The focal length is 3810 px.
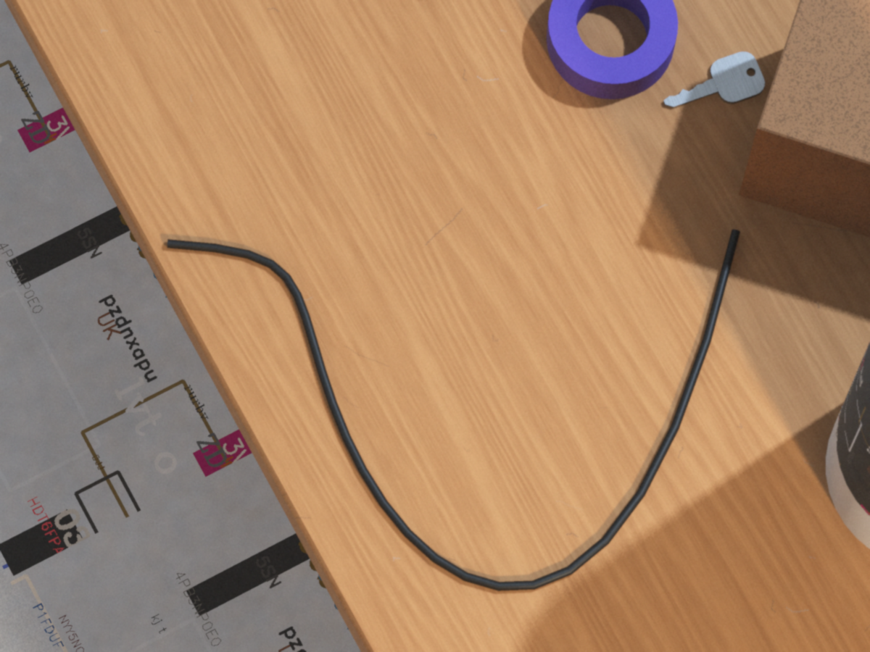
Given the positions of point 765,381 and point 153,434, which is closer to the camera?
point 765,381

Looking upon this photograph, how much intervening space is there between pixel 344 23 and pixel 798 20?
21.0cm

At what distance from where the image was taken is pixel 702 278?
5.377 feet

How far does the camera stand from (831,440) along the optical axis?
1.60m

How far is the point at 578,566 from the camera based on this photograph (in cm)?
159.7

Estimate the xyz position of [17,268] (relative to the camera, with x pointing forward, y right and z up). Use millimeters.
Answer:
(2290, -251, 35)

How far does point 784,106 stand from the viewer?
1572mm

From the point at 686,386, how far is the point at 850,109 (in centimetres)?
14.1

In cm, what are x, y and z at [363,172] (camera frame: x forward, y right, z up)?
(165.1, -3.1, 6.6)

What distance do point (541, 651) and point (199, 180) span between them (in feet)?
0.83

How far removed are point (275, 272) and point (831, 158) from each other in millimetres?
244

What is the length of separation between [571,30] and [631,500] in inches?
8.21

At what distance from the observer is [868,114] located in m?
1.57

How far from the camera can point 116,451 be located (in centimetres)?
225.7

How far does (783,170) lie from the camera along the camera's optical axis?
1.60m

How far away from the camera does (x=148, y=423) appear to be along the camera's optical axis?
2263 mm

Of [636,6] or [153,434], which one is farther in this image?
[153,434]

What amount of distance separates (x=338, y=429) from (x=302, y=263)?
0.251ft

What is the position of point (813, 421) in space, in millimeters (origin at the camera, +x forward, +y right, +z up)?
(1621, 161, -41)

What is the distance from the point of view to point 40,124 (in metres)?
2.32
